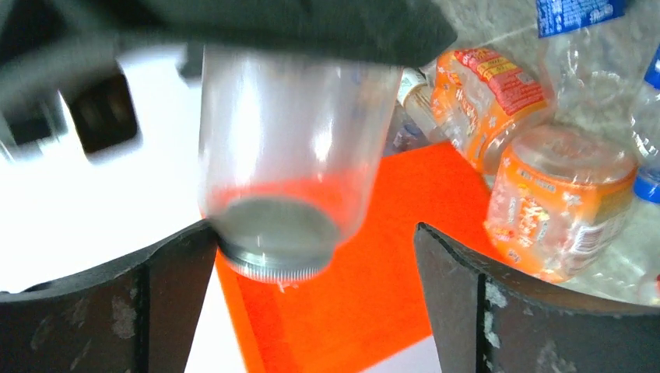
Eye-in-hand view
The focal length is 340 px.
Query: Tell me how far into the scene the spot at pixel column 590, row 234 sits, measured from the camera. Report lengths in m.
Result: 0.287
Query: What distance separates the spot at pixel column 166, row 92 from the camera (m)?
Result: 0.731
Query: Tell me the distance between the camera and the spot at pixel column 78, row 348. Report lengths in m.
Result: 0.067
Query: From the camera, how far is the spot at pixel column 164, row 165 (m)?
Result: 0.699
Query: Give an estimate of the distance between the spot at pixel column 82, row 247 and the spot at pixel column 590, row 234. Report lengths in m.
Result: 0.796
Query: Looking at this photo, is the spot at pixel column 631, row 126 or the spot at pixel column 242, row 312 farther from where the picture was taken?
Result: spot at pixel column 242, row 312
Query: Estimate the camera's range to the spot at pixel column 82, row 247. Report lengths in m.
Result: 0.646
